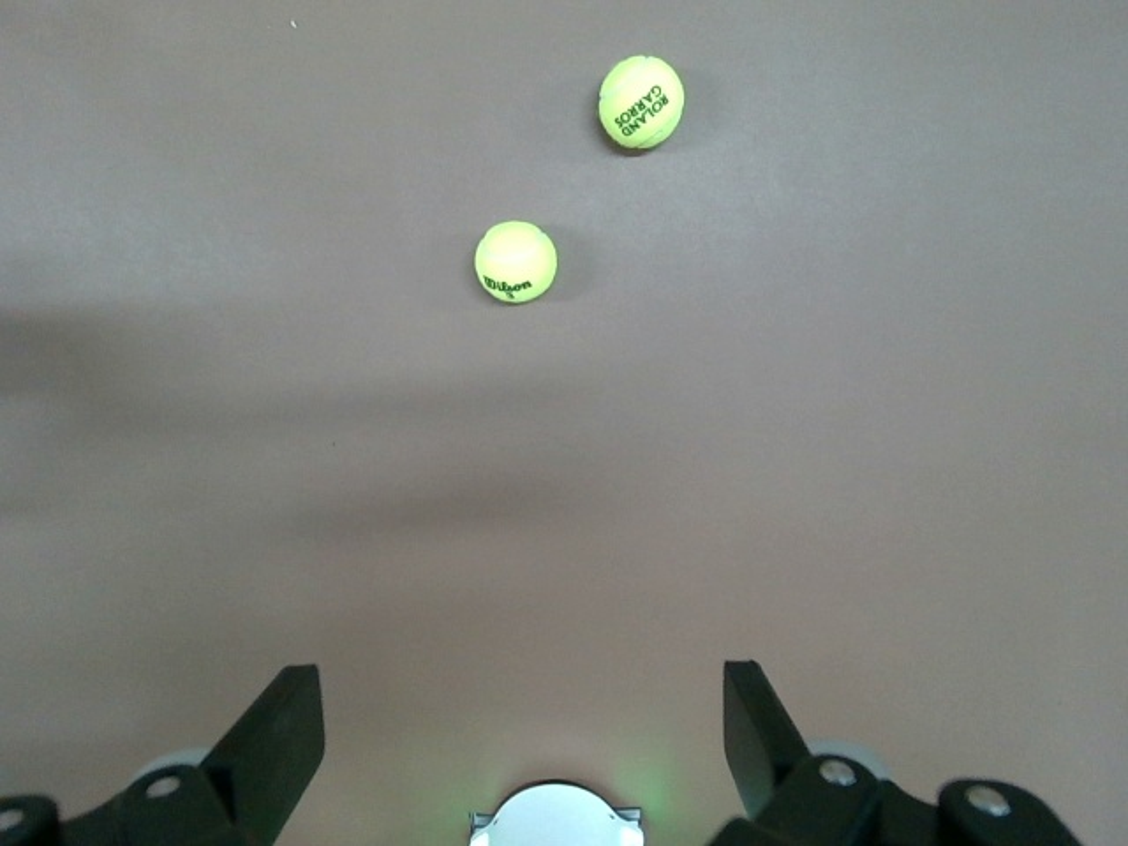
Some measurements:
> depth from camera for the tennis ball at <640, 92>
About 51.8 cm.
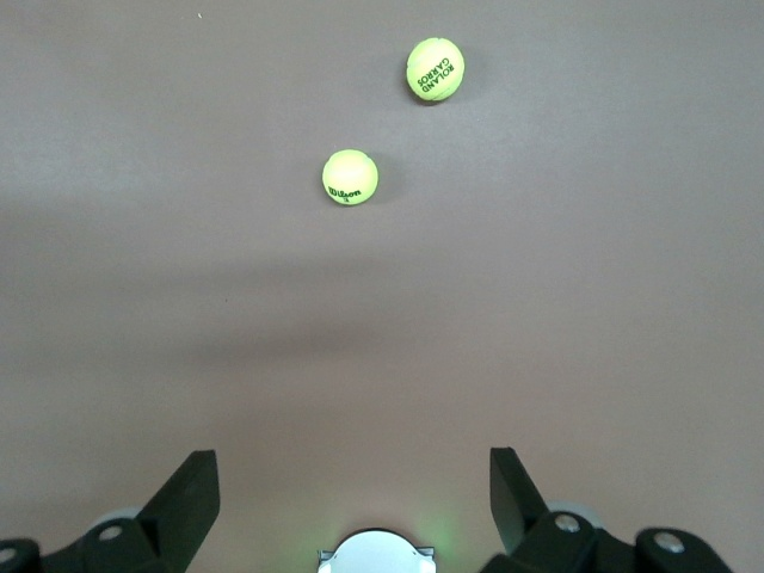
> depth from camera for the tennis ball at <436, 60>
About 51.7 cm.
